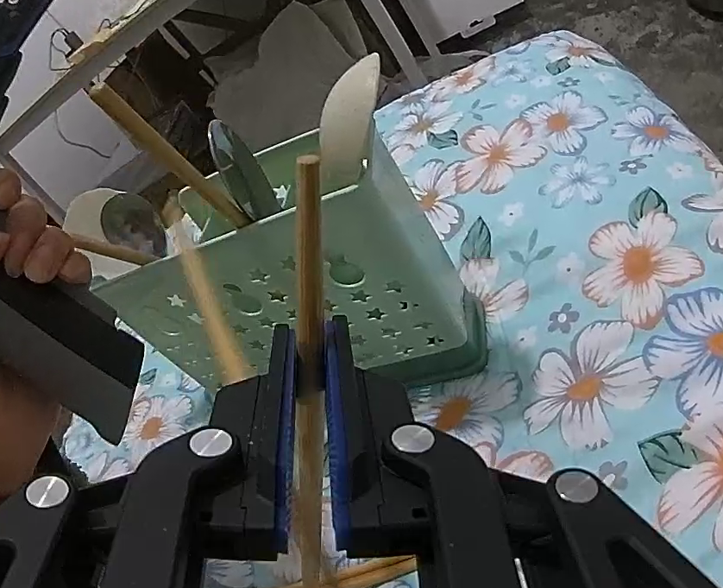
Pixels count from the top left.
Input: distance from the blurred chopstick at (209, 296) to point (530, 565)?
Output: about 0.218 meters
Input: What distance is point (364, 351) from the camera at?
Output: about 0.295 meters
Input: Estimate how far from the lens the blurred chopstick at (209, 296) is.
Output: about 0.260 meters
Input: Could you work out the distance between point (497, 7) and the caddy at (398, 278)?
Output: about 1.669 meters
